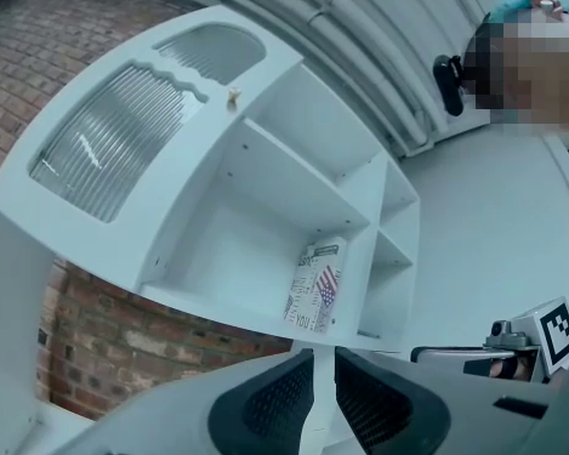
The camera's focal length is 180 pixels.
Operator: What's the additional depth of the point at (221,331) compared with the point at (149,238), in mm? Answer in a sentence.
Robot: The point at (221,331) sits 283 mm further back.
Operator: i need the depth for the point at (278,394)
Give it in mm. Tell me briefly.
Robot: Approximately 62 mm.
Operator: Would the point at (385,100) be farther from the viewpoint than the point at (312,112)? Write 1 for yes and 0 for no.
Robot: 1
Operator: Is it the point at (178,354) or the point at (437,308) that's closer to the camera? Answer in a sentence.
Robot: That's the point at (178,354).
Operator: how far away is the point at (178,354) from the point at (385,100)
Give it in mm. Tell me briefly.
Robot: approx 1490 mm
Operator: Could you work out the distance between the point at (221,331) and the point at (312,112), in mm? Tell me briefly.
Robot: Just about 738 mm.
